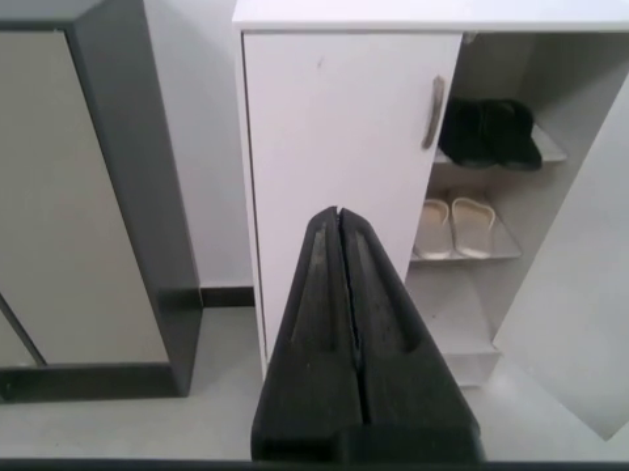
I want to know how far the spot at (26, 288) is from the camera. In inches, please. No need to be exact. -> 24
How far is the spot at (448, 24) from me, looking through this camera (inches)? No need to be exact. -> 17
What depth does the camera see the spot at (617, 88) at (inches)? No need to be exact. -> 20
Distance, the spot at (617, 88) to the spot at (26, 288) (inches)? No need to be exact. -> 32
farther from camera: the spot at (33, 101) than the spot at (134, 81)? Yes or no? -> no
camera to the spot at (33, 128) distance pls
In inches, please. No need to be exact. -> 18
